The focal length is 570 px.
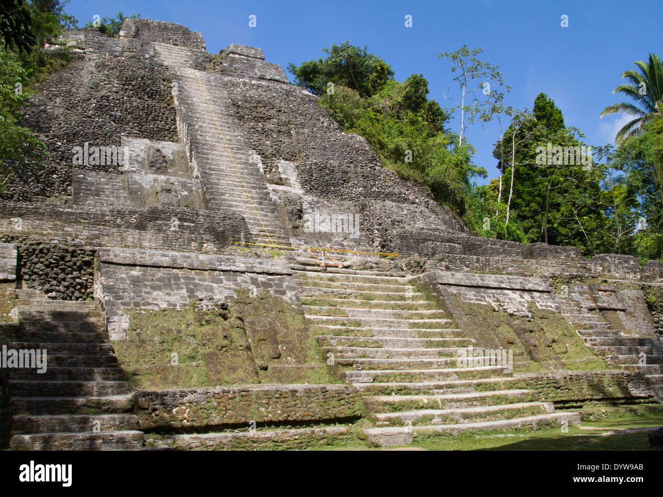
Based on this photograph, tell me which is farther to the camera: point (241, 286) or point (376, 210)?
point (376, 210)

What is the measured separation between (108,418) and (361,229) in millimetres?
10592

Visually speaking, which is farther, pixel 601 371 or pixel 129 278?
pixel 601 371

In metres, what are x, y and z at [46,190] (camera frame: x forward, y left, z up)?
(13.54, 6.80, 1.38)

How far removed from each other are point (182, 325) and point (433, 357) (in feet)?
13.0

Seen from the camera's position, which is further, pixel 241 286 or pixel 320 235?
pixel 320 235

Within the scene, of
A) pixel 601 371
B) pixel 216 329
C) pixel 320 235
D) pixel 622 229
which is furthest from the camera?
pixel 622 229

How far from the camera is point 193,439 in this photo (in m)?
6.07

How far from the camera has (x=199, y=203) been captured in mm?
14108

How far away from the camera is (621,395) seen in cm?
992

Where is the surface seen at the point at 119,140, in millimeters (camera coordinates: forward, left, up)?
(15911, 5925, 3036)

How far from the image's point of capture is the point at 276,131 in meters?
19.2

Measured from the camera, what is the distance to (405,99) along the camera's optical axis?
93.7 ft

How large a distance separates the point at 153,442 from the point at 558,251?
12357 millimetres

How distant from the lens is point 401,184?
59.4ft

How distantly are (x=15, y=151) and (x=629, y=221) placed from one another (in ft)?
74.3

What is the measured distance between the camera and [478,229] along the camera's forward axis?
21237mm

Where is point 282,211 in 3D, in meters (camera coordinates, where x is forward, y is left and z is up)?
(15.10, 1.31, 0.99)

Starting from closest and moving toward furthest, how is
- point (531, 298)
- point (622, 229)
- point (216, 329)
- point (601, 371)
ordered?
point (216, 329) < point (601, 371) < point (531, 298) < point (622, 229)

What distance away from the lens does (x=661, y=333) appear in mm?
15082

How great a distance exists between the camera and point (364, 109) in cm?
2380

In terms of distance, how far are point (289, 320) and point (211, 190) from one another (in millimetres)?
6646

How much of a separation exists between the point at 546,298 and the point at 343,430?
7143mm
